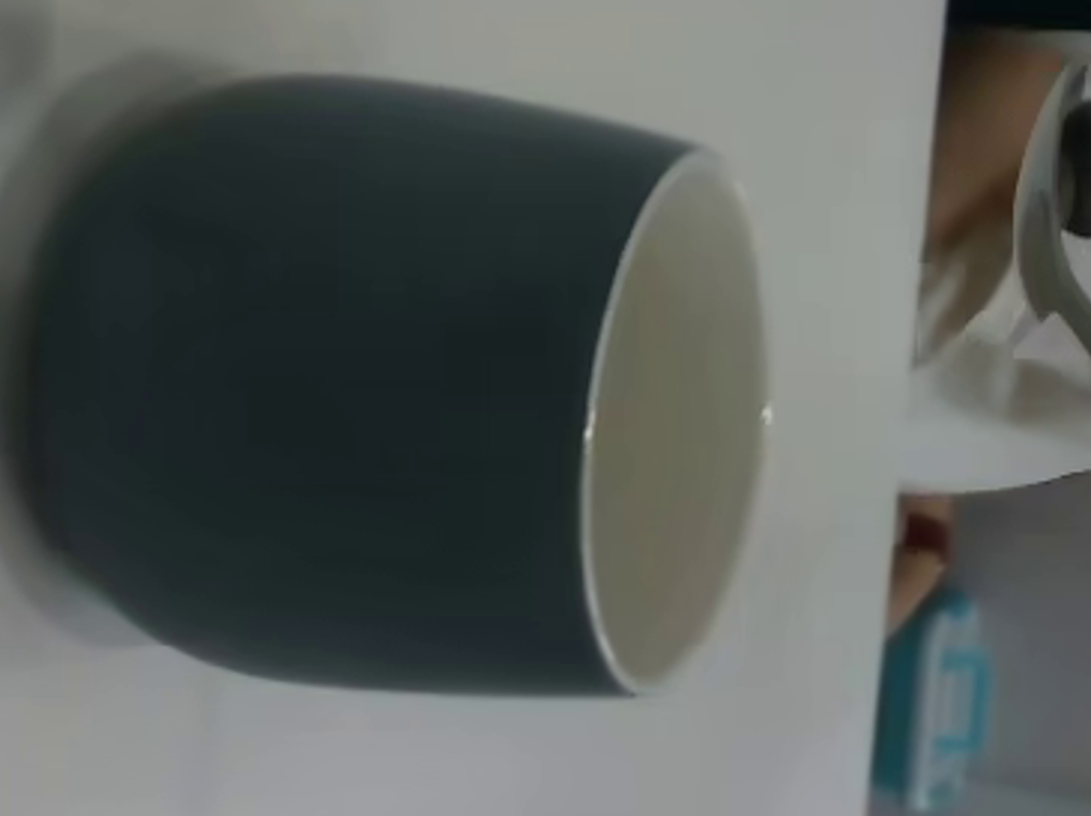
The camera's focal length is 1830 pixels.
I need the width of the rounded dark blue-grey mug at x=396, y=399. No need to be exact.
12 cm
